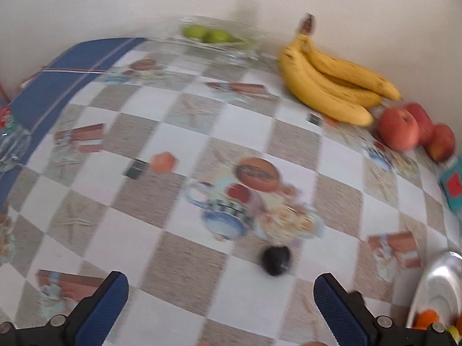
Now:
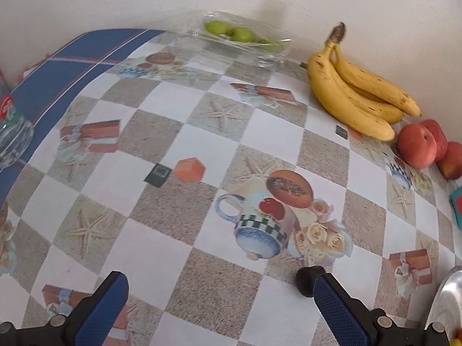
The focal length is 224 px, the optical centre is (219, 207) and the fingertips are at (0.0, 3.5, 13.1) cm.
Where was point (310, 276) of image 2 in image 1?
[276, 256]
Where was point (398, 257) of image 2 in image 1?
[378, 240]
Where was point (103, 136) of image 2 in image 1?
[90, 138]
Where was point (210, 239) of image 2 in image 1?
[179, 223]
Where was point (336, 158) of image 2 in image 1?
[307, 144]
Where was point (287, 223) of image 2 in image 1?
[253, 206]
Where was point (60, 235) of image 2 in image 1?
[52, 226]
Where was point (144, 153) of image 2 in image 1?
[124, 150]
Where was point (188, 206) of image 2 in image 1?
[161, 194]
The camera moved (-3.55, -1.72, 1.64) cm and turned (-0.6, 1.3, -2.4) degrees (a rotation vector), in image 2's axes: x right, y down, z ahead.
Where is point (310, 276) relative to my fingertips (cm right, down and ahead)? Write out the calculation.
Same point in image 1: (276, 256)
Lens distortion: too large to triangulate
Depth by eye ≈ 16.9 cm
Right of the camera ≈ 7.6 cm
Down from the camera ≈ 5.7 cm
Offset = (right, down, depth) - fingertips = (7.6, 5.7, 16.9) - (0.0, 3.5, 13.1) = (7.6, 2.2, 3.8) cm
Between the fingers? no
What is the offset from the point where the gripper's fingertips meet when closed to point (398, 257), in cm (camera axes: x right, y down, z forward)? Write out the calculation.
Same point in image 1: (378, 240)
Lens distortion: too large to triangulate
Depth by eye ≈ 19.9 cm
Right of the camera ≈ 21.4 cm
Down from the camera ≈ 6.0 cm
Offset = (right, down, depth) - fingertips = (21.4, 6.0, 19.9) - (0.0, 3.5, 13.1) = (21.4, 2.5, 6.8) cm
Between the fingers? no
